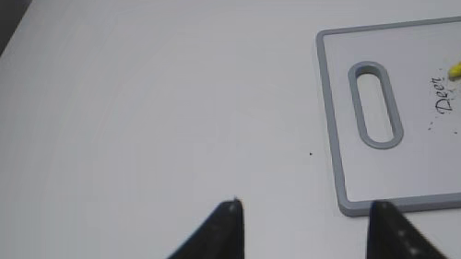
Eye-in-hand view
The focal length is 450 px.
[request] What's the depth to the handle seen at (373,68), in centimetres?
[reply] About 47.2cm from the camera.
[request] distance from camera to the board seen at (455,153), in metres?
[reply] I'd estimate 0.397m.
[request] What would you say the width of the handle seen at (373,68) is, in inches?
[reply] Around 1.6in, I'd say.
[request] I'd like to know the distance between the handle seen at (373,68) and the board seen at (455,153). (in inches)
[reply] Somewhere around 5.0in.
